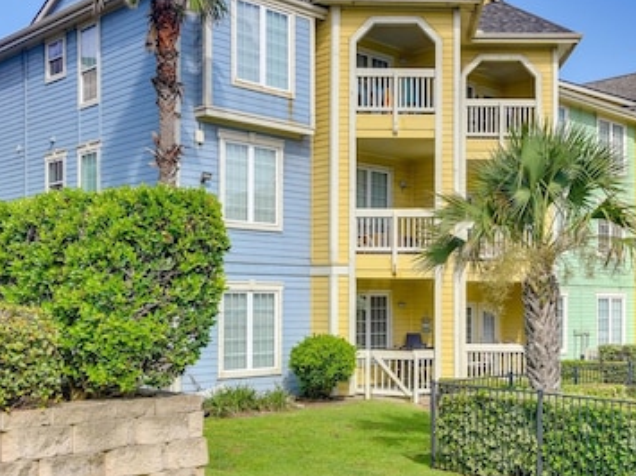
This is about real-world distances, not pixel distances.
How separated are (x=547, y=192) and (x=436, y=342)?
7.75m

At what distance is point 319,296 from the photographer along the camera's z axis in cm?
1836

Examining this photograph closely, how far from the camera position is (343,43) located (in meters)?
18.4

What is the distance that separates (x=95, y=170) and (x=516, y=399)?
42.2 ft

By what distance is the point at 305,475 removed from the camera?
32.3 ft

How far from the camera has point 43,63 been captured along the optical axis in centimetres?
2103

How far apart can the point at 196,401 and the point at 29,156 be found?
1633 centimetres

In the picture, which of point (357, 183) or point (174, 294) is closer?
point (174, 294)

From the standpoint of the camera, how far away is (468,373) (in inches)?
705

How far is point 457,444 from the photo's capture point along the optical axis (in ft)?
33.9

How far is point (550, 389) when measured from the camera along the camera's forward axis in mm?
10279

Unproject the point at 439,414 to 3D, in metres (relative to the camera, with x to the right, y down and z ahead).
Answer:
(1.83, 2.65, 10.70)

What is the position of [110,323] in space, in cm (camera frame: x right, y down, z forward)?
(-185, 78, 683)

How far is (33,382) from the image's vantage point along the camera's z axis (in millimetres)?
6294

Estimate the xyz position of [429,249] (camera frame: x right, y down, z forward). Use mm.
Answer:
(1840, 190, 11936)

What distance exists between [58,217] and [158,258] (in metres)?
1.06

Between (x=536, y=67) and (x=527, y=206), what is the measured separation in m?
10.7

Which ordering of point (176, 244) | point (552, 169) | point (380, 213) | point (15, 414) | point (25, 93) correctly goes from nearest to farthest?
point (15, 414), point (176, 244), point (552, 169), point (380, 213), point (25, 93)

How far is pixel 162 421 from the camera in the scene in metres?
6.87

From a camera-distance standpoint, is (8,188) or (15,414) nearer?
(15,414)

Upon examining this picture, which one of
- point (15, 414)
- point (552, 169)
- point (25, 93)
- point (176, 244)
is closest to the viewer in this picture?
point (15, 414)

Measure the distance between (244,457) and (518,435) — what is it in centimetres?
415
